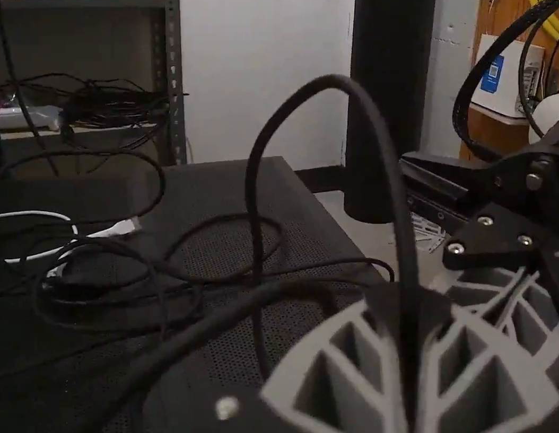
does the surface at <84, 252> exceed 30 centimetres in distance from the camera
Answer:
yes
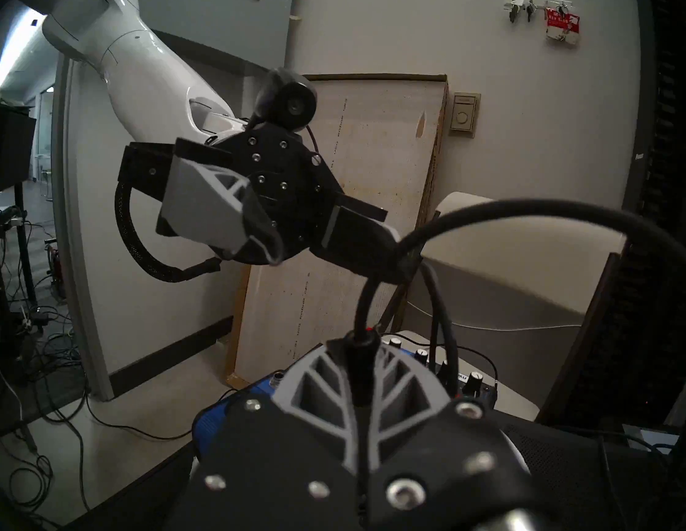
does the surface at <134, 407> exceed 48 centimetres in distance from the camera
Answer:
yes
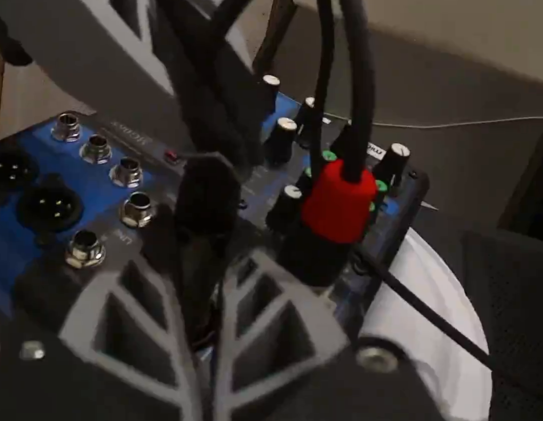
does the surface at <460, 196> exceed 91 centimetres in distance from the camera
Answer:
yes
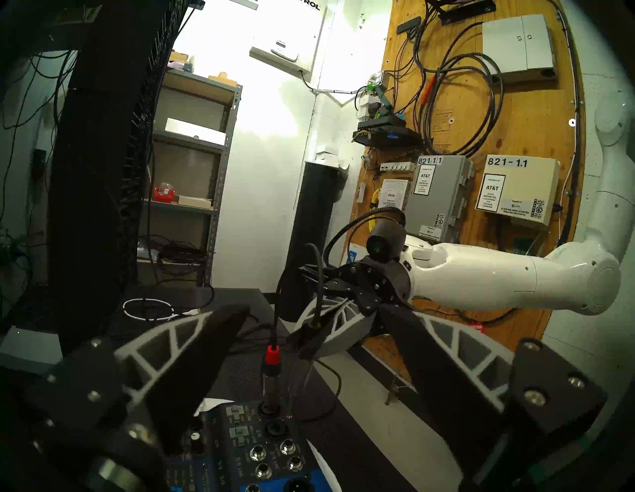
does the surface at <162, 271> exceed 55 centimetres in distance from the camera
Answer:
yes
